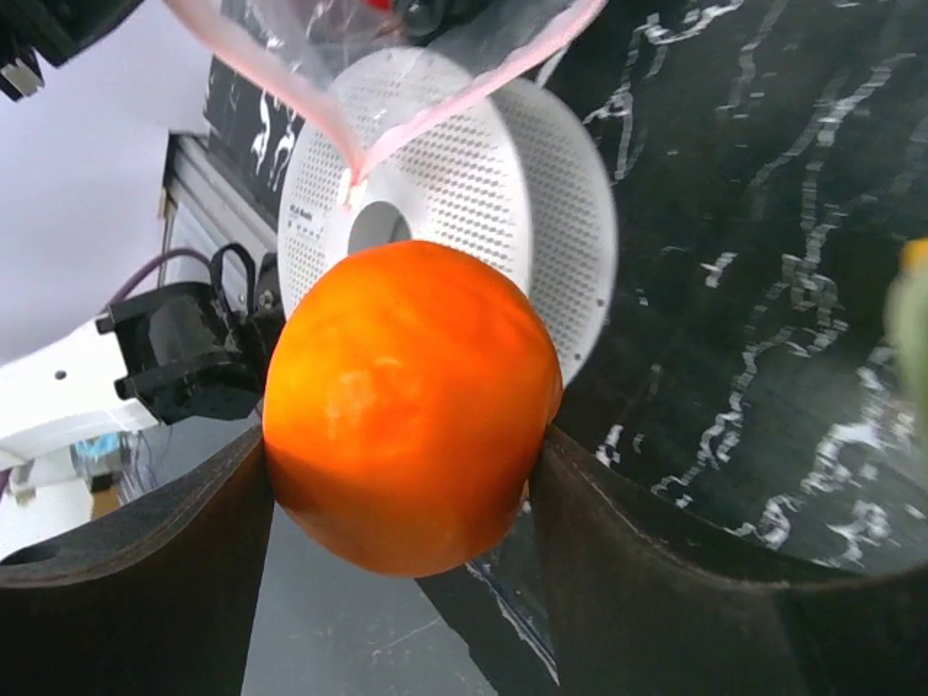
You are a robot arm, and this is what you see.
the orange - width ... 58 millimeters.
